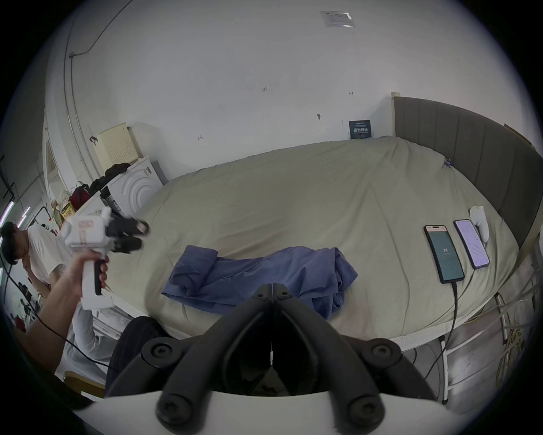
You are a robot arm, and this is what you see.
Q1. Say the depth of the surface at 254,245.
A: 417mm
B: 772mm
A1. A

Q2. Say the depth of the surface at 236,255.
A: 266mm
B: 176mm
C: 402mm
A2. C

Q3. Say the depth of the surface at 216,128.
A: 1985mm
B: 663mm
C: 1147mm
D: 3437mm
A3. C

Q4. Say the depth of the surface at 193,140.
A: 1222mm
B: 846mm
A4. A

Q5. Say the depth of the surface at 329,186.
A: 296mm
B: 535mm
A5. B

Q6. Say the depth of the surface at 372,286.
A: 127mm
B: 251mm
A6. B

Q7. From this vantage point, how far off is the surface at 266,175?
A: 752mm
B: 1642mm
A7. A

